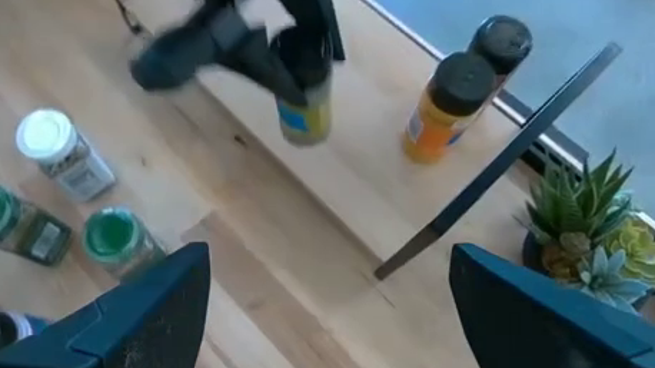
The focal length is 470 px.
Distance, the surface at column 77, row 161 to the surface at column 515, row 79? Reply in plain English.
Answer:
About 55.9 in.
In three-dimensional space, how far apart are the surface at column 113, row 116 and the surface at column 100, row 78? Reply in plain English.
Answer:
My estimate is 2.1 in.
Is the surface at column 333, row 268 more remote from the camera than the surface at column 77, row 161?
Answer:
Yes
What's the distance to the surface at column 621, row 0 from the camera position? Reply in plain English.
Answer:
Around 65.3 in.
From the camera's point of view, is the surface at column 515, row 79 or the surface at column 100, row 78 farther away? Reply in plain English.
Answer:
It would be the surface at column 515, row 79.
